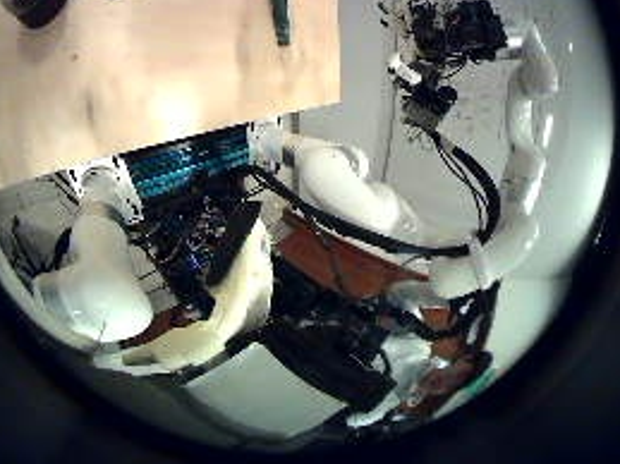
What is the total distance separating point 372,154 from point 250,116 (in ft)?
3.359

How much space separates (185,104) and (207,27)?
0.172m

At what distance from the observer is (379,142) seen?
1081 millimetres

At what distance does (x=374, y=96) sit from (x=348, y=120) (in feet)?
0.858

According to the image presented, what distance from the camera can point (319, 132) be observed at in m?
1.293

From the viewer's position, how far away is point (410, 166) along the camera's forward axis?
1.064 m

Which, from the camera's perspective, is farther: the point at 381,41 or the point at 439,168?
the point at 439,168

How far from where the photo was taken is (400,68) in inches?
6.34

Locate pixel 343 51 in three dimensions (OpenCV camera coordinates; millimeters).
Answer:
(273, -1095, 756)

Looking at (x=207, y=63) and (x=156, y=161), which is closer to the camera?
(x=207, y=63)

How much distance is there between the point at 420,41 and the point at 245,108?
0.399m

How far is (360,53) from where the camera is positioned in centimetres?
72.4

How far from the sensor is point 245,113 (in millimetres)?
352

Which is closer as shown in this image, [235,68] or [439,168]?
[235,68]

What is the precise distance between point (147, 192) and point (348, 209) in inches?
17.35

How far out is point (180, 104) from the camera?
23.3 centimetres

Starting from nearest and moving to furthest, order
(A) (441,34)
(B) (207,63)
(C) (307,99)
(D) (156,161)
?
(A) (441,34) < (B) (207,63) < (D) (156,161) < (C) (307,99)

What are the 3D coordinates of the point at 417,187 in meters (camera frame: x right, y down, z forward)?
(0.712, -0.215, 1.131)

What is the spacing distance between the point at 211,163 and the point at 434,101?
1.664 ft

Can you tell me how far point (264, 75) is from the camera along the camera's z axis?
31.8 centimetres

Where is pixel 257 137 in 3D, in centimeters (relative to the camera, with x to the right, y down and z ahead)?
(-15.1, -25.4, 45.4)

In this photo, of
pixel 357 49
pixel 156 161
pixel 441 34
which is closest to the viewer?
pixel 441 34

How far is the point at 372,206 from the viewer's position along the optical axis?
30.2 cm
